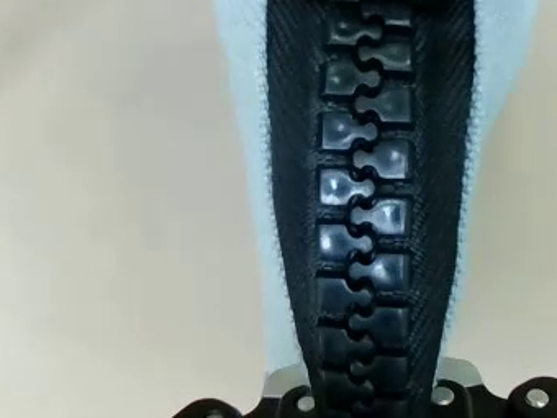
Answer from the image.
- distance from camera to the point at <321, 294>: 3 inches
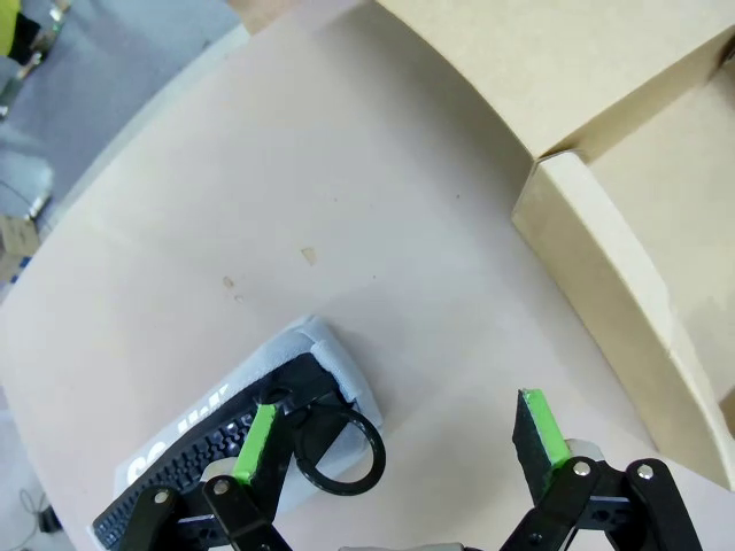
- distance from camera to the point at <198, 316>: 11 inches
